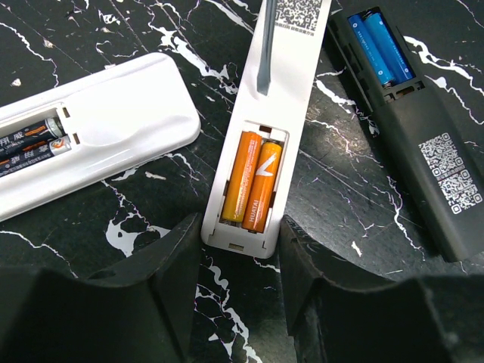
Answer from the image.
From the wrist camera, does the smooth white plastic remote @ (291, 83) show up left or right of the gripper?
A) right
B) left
A
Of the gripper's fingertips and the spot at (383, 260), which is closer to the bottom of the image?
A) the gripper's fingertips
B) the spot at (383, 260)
B
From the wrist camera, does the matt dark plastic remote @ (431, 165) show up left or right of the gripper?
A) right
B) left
A
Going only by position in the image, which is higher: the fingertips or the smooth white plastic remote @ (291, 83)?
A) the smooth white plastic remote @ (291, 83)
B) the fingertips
A
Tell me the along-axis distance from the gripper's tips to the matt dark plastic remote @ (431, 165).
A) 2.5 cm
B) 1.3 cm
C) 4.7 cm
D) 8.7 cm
A
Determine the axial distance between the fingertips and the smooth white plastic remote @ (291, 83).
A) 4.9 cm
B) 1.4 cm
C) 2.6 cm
A
